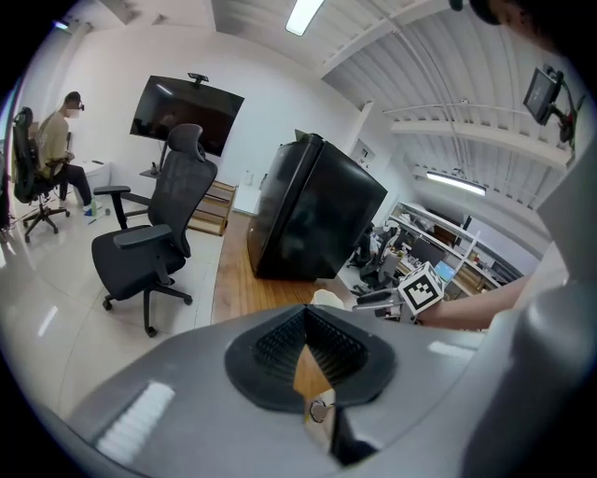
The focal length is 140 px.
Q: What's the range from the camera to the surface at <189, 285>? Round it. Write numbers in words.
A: thirty-nine inches
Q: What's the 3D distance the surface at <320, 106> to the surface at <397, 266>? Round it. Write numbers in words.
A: one hundred five inches
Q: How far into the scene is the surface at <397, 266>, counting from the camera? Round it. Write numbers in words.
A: seventy-five inches
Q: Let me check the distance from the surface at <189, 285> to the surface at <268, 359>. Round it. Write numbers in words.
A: fifty-three inches
